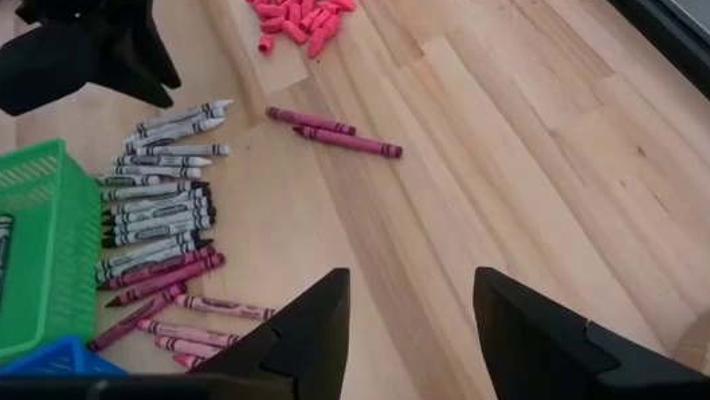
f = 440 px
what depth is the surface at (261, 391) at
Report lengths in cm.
Roughly 4.5 cm.

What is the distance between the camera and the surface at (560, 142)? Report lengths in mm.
Roughly 308 mm.

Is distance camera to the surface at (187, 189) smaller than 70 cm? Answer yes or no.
Yes.

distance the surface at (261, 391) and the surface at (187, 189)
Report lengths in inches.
Roughly 12.8 in.

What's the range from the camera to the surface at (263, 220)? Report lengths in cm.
Roughly 32.8 cm.

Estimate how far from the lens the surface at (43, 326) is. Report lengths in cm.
Roughly 26.1 cm.

